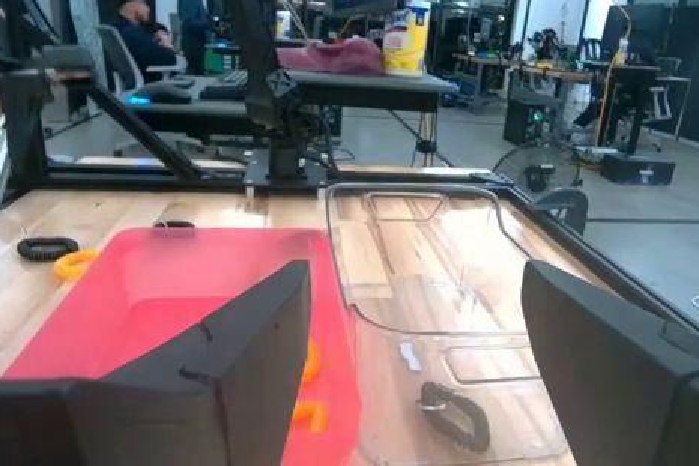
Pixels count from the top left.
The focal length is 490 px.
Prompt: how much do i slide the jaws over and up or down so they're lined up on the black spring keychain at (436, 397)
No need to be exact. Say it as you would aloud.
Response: Four centimetres to the right / twenty-one centimetres down.

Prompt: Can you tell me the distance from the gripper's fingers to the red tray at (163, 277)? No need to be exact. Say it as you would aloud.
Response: Thirty-nine centimetres.

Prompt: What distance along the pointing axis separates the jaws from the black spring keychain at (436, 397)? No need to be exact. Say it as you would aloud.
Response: Nineteen centimetres.

